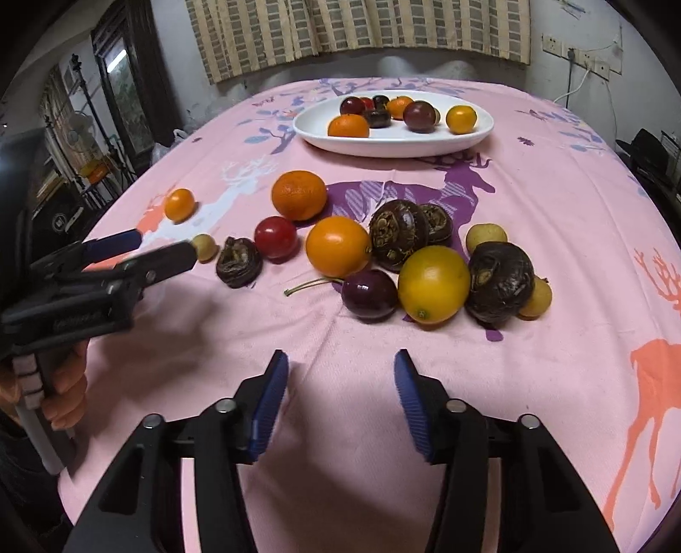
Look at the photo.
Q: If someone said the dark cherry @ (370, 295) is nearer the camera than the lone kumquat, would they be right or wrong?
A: right
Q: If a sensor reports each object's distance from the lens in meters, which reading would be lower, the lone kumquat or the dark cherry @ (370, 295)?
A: the dark cherry
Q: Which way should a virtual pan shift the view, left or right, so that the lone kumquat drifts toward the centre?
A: left
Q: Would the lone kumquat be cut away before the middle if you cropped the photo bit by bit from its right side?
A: no
